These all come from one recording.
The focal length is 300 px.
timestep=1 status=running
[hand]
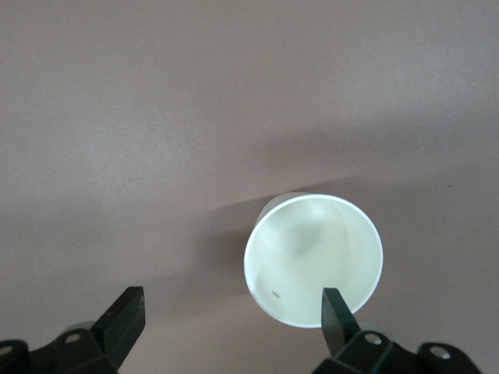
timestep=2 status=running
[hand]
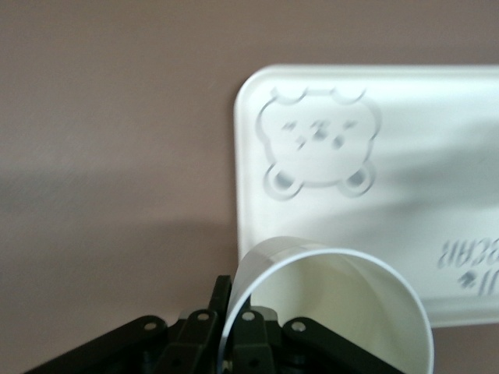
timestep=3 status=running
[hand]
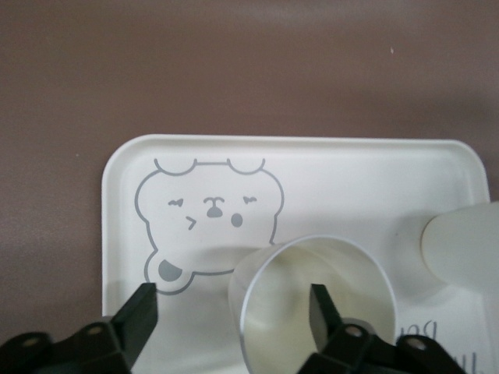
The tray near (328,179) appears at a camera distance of 23.2 cm.
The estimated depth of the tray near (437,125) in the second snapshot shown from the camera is 25.6 cm.
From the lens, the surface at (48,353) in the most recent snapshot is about 10.4 cm away.
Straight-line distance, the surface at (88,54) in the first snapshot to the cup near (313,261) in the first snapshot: 23.7 cm.
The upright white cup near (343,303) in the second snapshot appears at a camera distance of 17.1 cm.
